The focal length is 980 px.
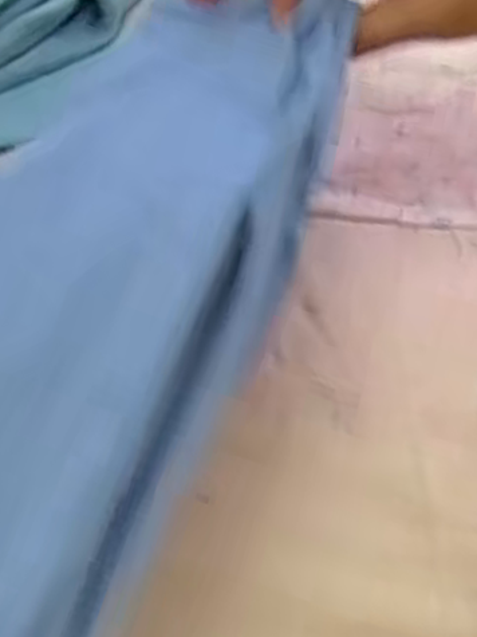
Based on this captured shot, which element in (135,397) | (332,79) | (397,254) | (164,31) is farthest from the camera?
(397,254)

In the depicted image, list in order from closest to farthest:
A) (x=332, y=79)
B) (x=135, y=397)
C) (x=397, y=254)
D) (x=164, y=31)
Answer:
(x=135, y=397) < (x=332, y=79) < (x=164, y=31) < (x=397, y=254)

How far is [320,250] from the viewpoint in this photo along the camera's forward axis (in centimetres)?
45.8

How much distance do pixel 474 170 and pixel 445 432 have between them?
0.133 m

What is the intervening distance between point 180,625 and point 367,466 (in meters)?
0.098

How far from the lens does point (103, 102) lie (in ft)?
1.246

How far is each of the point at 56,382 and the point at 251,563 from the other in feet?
0.458

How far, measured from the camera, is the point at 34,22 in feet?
1.569

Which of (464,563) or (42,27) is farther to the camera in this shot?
(42,27)

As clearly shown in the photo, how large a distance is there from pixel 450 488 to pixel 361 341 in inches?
2.80

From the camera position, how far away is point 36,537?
296mm

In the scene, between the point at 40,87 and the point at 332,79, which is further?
the point at 40,87

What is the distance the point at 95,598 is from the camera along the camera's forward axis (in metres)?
0.294

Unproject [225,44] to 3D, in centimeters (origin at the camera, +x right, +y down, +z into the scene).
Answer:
(-0.5, -10.8, 37.6)

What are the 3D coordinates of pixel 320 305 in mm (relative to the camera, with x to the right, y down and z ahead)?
(37, -7, 447)

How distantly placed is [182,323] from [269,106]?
0.089 metres

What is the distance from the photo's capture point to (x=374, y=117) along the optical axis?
1.624 feet

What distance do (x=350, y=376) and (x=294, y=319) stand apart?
0.113ft

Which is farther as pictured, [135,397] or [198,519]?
[198,519]

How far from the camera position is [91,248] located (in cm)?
32.4

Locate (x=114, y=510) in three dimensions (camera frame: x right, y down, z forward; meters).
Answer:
(-0.037, 0.055, 0.301)

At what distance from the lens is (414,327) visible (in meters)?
0.446

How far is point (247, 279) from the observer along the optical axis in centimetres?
31.4
